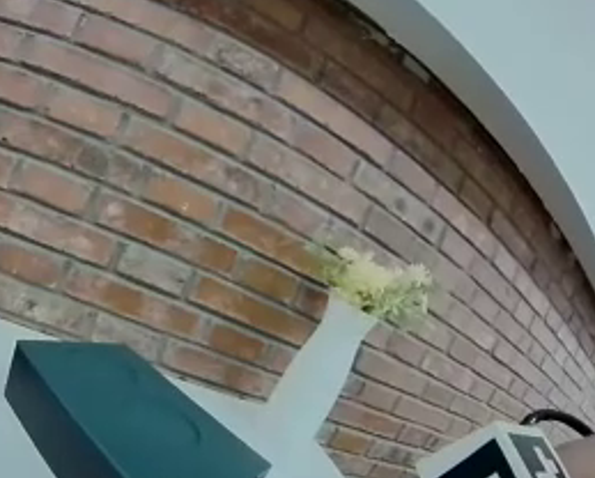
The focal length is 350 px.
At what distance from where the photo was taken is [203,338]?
540mm

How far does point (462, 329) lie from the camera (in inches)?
32.41

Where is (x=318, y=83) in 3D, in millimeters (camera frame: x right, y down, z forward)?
(41, -257, 601)

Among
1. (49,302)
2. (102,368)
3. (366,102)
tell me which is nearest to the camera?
(102,368)

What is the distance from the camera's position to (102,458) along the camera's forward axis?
17.7 centimetres

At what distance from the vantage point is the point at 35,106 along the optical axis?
408 millimetres

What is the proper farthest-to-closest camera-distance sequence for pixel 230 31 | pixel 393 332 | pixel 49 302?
pixel 393 332, pixel 230 31, pixel 49 302

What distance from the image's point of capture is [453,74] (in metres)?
0.626

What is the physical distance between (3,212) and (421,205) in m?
0.727

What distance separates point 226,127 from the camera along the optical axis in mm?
536

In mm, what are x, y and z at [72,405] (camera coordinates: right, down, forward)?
(-171, 125, 207)

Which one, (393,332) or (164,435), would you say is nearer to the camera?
(164,435)

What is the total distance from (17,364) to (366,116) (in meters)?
0.645

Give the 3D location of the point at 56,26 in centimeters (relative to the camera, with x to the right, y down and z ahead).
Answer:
(-31.4, -33.5, 41.4)

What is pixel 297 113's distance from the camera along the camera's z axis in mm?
587

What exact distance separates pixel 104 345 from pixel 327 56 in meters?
0.572

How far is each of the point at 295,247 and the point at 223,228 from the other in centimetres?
12.7

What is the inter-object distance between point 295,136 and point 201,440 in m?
0.478

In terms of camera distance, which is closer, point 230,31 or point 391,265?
point 230,31

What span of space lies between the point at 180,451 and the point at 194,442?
0.94 inches

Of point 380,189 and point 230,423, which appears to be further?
point 380,189

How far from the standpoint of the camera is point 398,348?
735 mm

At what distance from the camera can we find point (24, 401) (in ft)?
0.738
